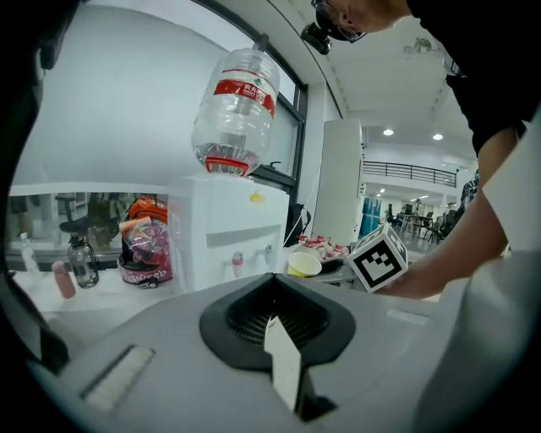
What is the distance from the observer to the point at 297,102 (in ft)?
4.48

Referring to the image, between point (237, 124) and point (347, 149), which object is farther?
point (347, 149)

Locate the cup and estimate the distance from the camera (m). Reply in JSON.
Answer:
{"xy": [304, 265], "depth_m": 0.273}

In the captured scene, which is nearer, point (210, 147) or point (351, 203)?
point (210, 147)

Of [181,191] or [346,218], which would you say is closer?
[181,191]

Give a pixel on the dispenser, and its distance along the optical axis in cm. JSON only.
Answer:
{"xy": [227, 227], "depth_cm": 23.4}

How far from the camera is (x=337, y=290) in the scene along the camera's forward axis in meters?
0.08

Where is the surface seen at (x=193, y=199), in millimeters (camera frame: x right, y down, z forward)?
(-122, -25, 179)

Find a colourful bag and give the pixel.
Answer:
(143, 250)

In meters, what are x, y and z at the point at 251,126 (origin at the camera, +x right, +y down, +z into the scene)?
(-0.051, -0.221, 0.279)

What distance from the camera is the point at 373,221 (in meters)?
2.43

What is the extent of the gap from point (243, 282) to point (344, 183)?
1.34 m

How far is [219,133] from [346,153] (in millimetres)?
1307

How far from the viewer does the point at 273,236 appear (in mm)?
399

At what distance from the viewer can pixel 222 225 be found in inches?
8.86

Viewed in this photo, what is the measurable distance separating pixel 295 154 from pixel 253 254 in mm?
1382

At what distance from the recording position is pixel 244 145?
0.29 m

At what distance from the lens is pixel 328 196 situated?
1.25 m

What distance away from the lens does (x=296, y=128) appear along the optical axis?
1.36m

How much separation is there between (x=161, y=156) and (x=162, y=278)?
0.62 m
